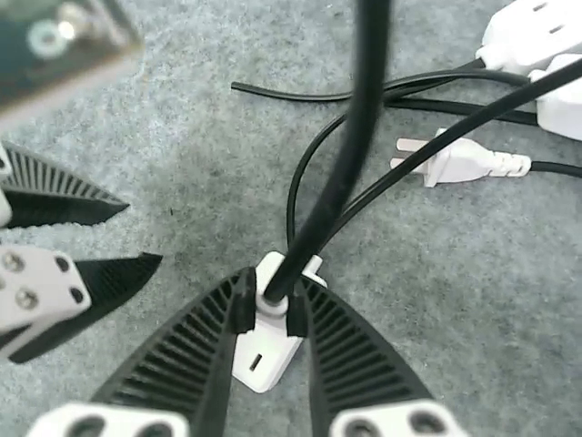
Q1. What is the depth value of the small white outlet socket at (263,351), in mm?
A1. 154 millimeters from the camera.

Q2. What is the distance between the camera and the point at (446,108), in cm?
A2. It's about 18.2 centimeters away.

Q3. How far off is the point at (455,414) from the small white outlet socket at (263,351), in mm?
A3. Roughly 79 millimeters in a straight line.

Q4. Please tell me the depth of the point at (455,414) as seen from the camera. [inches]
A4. Roughly 6.3 inches from the viewpoint.

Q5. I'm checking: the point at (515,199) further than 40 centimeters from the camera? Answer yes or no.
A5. No.

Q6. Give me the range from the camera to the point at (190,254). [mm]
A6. Looks like 188 millimeters.

